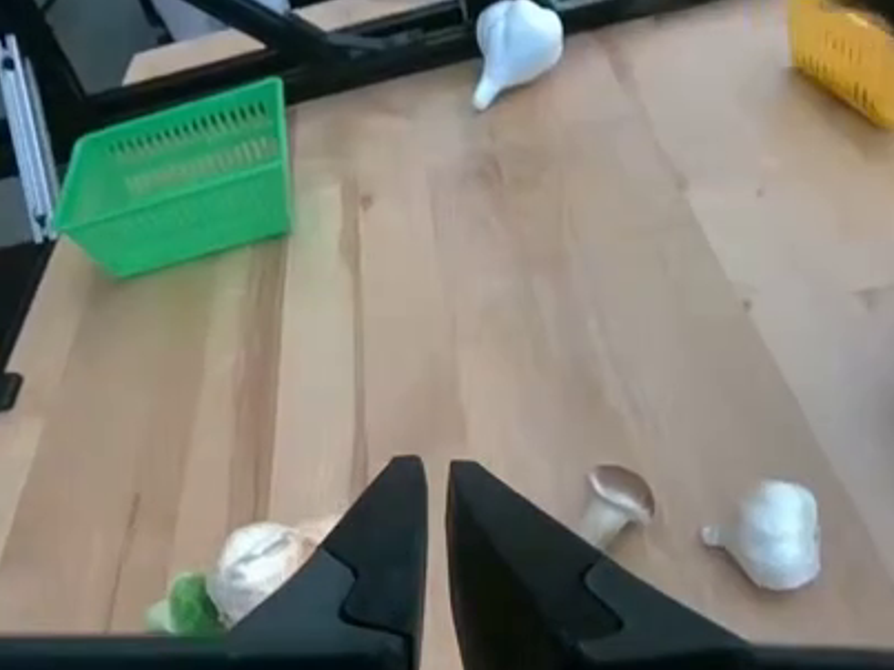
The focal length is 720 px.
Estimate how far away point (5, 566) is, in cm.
34.8
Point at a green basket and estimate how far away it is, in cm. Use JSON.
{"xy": [140, 218], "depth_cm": 43.7}
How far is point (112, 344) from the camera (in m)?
0.440
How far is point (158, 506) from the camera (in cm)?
34.9
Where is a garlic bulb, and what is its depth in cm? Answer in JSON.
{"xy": [773, 535], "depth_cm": 24.1}
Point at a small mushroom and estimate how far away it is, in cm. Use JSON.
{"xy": [620, 491], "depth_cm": 27.4}
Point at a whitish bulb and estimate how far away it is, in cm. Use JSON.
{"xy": [515, 27], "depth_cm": 48.5}
